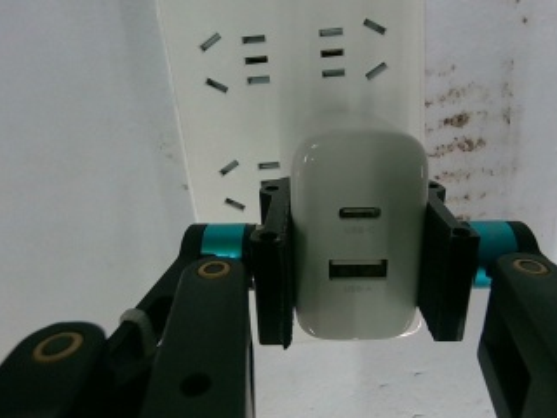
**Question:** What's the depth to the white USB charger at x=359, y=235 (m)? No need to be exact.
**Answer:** 0.09 m

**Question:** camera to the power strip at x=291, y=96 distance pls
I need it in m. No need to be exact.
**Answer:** 0.13 m

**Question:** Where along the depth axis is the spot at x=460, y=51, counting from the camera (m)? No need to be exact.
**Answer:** 0.14 m

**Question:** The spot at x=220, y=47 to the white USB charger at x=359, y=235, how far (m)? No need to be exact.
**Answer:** 0.08 m

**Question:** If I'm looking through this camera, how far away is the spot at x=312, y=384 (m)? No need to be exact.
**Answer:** 0.20 m

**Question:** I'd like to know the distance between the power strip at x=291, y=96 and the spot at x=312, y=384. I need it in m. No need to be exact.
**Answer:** 0.15 m

